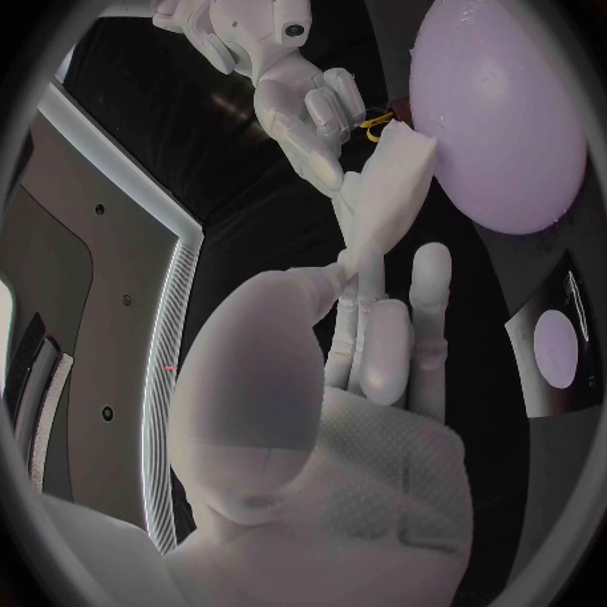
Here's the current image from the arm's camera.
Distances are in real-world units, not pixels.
The segment joining the spot at (211, 288) and the spot at (160, 338) has a length of 19.6 in.
Relative to the camera, the spot at (162, 268) sits at a depth of 44.7 in.
Straight-line distance, the spot at (260, 181) to the spot at (197, 275): 31.3 in.
When the spot at (197, 275) and the spot at (160, 338) are compared by camera distance, the farther is the spot at (197, 275).
The spot at (211, 288) appears at a camera distance of 46.9 in.
The spot at (185, 182) sits 45.0 in from the camera.
